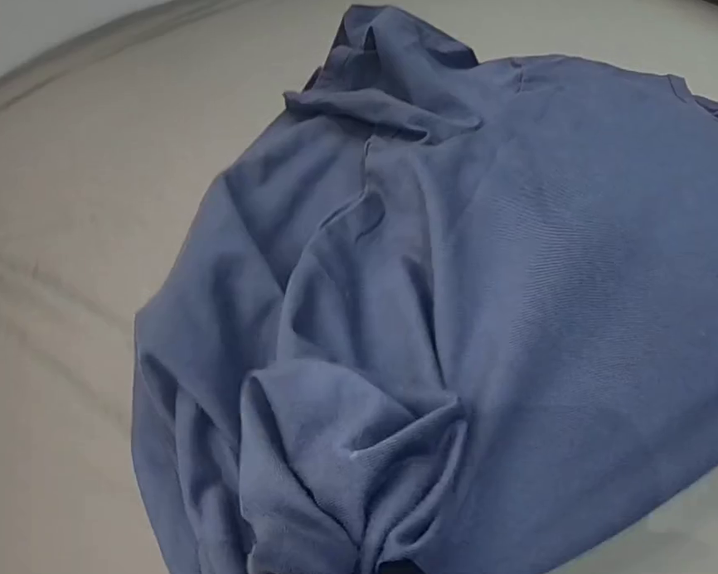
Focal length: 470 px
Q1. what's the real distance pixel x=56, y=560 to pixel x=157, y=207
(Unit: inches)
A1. 8.4 in

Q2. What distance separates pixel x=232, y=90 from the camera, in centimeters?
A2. 41.9 cm

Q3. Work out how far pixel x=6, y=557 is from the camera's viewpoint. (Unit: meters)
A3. 0.128 m

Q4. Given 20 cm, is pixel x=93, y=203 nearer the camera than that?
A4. Nope

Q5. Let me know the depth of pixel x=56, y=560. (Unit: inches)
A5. 5.0 in

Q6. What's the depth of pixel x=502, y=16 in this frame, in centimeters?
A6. 54.6 cm

